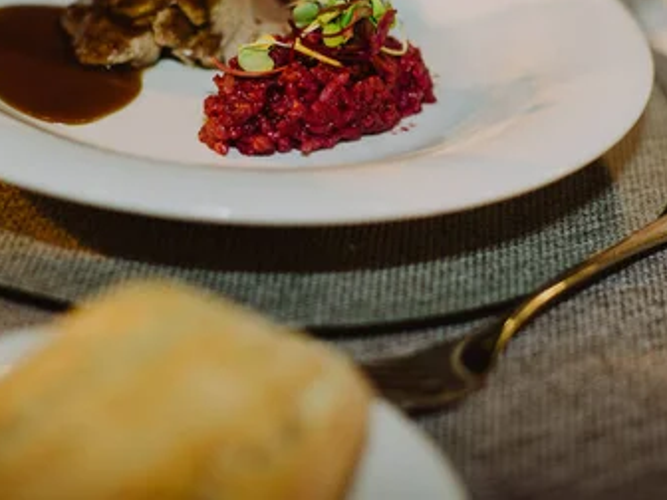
Input: If you measured from the camera, would the microgreen garnish at pixel (330, 30) or the fork at pixel (487, 342) be closer?
Output: fork
Input: What's the depth to the sauce swirl at pixel (44, 68) (inches)?
Output: 18.1
